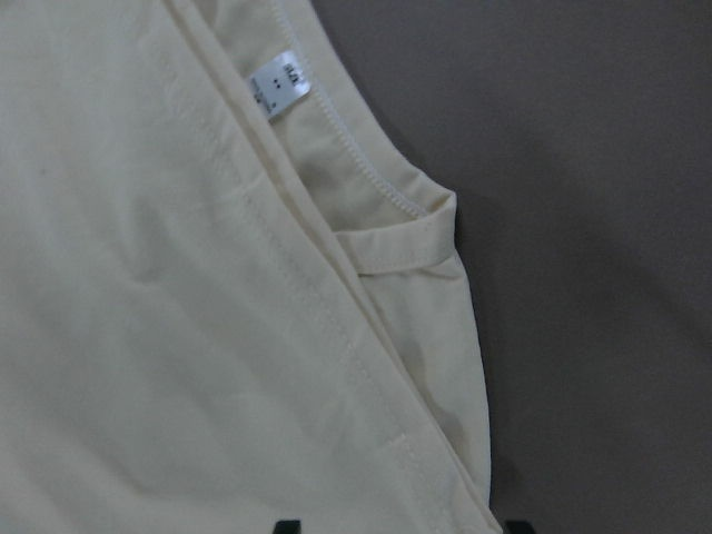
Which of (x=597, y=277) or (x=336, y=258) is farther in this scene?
(x=336, y=258)

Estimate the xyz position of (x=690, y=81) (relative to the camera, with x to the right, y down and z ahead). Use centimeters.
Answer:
(11.7, -6.4, 17.9)

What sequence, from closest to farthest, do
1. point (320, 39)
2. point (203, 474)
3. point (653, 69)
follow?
point (653, 69) < point (320, 39) < point (203, 474)

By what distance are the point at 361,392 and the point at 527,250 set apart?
0.086 m

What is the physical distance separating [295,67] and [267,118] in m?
0.024

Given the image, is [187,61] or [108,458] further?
[108,458]

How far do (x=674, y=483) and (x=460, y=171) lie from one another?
13.7 centimetres

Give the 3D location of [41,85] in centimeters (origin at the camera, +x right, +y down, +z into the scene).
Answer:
(-15.3, -8.8, 24.9)

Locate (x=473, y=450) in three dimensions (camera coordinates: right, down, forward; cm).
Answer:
(4.5, 7.2, 20.1)

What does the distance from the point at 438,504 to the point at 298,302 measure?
0.320ft

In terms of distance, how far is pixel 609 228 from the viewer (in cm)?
18.7

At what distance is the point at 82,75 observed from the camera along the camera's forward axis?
0.244 m

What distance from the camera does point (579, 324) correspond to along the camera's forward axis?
19.1cm

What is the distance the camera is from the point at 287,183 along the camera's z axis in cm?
21.5

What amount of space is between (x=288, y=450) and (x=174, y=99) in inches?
6.35

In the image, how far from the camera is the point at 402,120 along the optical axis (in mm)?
205

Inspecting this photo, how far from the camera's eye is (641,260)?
18.5 cm

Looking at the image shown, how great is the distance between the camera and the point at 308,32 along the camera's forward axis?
0.697 ft

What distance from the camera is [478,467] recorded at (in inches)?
7.88

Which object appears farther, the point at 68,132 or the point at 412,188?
the point at 68,132

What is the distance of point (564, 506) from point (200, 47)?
0.239 m

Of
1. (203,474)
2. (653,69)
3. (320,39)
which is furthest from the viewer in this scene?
(203,474)

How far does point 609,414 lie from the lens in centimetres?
18.9
